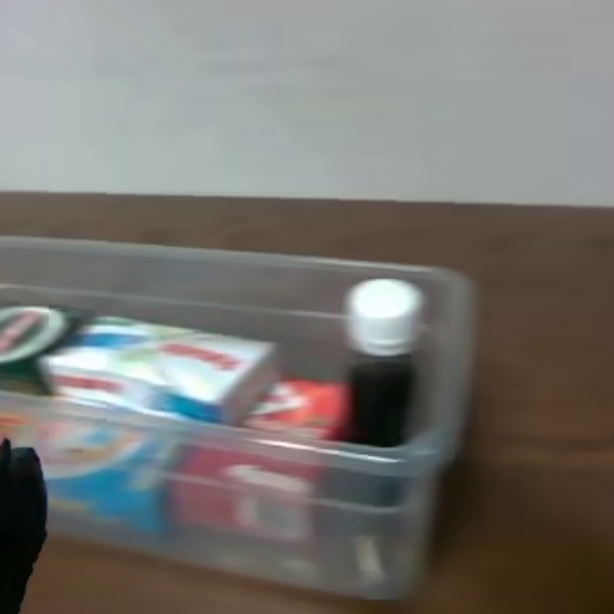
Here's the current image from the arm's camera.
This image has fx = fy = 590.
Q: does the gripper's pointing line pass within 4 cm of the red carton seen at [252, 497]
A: No
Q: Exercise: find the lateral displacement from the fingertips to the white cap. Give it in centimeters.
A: Right: 2.0 cm
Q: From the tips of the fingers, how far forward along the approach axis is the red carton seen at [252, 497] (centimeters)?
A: 10.4 cm
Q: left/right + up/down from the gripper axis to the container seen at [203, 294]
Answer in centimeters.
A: Left: 7.5 cm, down: 7.2 cm
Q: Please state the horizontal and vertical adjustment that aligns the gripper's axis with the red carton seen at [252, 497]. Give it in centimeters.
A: Left: 3.2 cm, down: 10.1 cm
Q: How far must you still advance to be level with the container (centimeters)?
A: 23.0 cm
